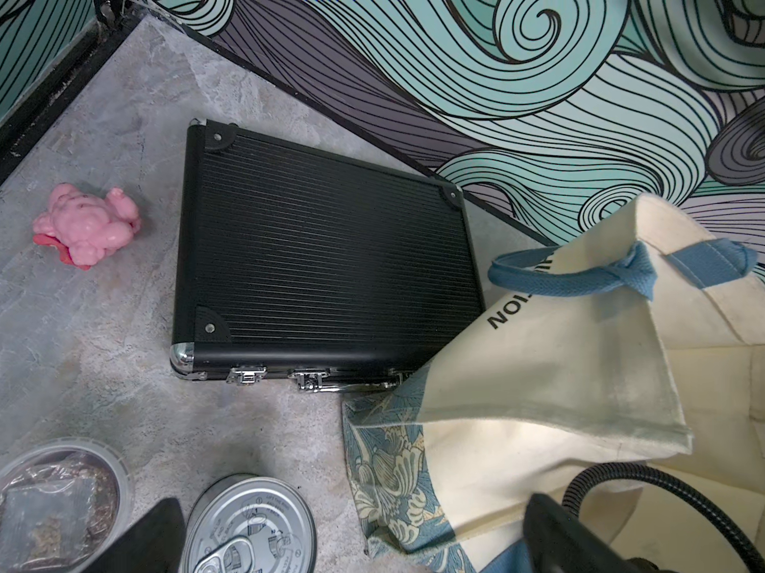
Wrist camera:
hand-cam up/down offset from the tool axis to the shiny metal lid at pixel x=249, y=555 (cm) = 11.3 down
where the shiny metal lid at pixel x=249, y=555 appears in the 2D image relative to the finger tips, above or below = below
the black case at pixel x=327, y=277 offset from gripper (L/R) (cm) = 2.2 to the left
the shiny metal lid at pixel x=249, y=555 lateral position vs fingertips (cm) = 5.9 to the left
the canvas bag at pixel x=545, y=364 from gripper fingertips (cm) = 14.4
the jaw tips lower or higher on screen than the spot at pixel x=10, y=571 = higher
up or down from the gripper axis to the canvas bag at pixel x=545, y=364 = down
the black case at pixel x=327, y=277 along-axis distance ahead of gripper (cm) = 21.0
